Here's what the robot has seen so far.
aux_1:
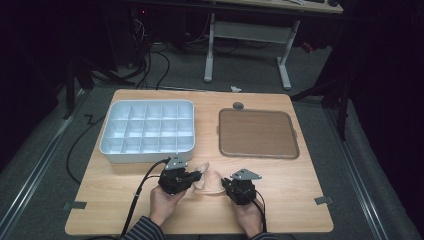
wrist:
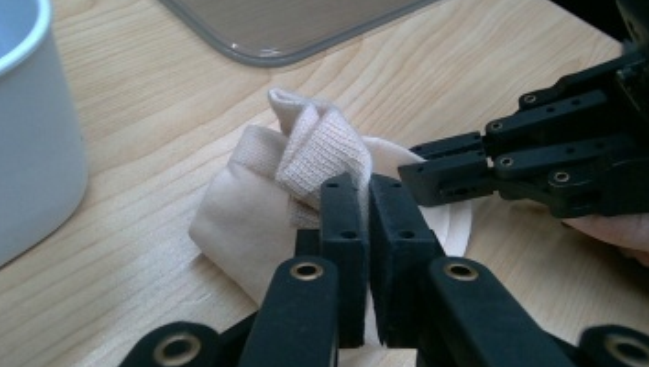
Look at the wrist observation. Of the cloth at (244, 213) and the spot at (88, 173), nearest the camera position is the cloth at (244, 213).
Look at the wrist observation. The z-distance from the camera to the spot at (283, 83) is 23 cm.
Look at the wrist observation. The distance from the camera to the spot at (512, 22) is 36 cm.
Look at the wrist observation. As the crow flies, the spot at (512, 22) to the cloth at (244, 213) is 34 cm.
